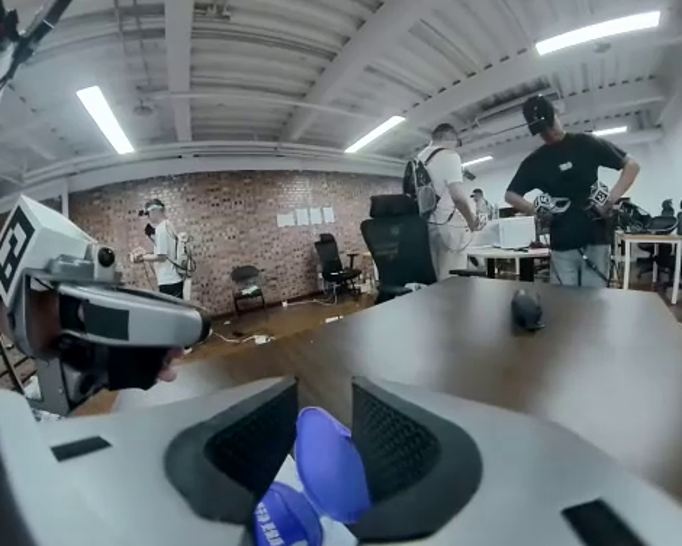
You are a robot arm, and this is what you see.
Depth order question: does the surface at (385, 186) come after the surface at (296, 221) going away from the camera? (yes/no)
yes

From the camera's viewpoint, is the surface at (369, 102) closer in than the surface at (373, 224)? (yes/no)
no

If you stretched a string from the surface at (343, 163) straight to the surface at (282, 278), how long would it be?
2.59 m

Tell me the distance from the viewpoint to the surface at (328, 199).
4.12 m

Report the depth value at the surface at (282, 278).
3.69 m

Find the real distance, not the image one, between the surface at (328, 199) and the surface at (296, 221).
0.82 m

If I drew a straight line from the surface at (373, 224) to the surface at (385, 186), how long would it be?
4.06 m

